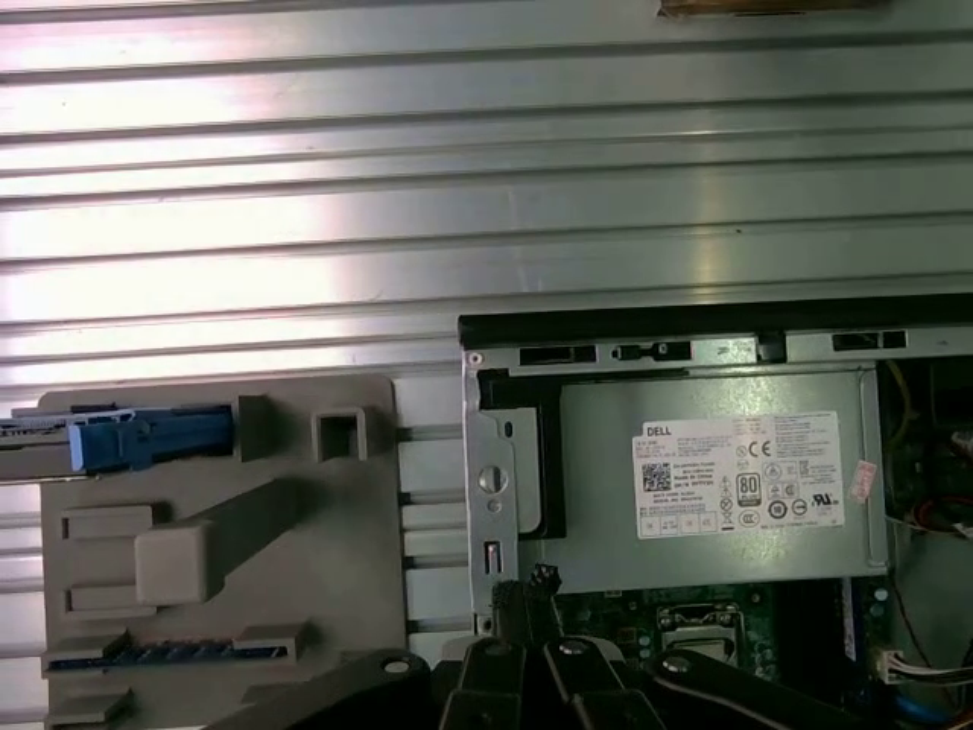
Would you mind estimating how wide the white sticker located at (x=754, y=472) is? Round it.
roughly 4cm
